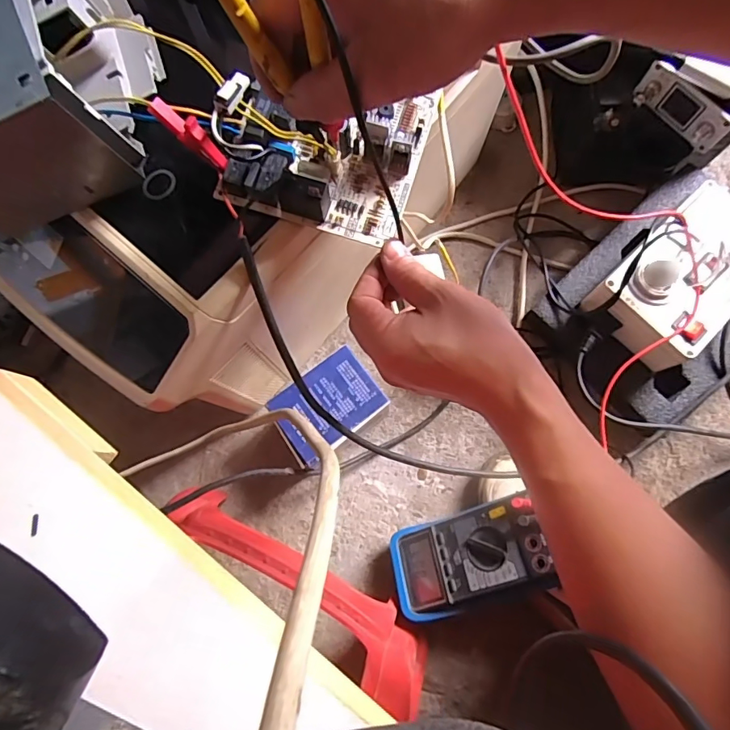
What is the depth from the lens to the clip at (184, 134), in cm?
29.3
